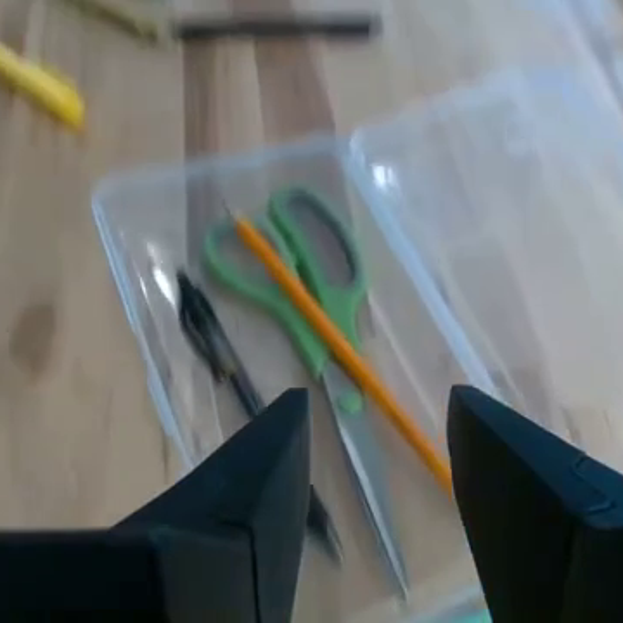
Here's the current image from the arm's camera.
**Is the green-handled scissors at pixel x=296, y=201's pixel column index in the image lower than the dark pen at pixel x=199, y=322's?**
No.

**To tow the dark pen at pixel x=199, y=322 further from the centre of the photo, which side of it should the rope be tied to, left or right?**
Left.

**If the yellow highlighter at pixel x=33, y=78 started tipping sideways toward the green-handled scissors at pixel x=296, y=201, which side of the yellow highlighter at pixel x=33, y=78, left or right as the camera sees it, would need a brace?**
Right.

